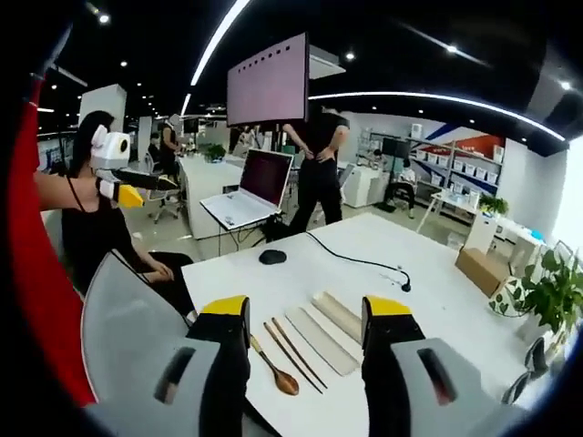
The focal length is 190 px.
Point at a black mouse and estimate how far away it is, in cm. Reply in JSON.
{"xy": [270, 257], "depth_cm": 68.4}
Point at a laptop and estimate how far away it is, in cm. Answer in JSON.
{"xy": [256, 202], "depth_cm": 90.0}
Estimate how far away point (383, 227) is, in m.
1.104
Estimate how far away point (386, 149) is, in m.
4.078
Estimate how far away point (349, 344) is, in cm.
38.1
